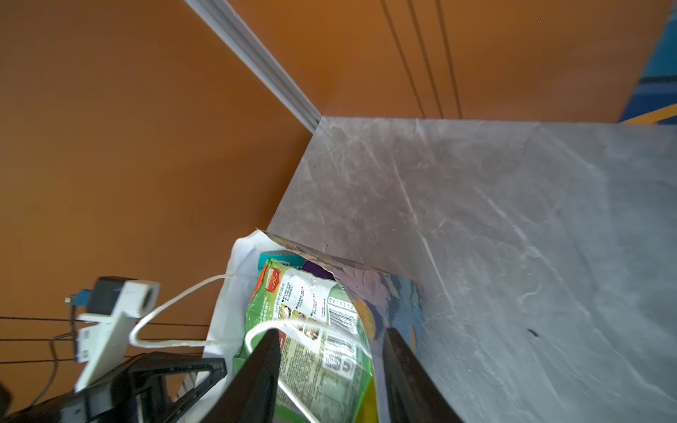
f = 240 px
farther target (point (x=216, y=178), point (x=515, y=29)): Point (x=216, y=178)
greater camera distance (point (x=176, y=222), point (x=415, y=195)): Point (x=176, y=222)
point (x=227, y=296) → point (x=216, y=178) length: 38.4 cm
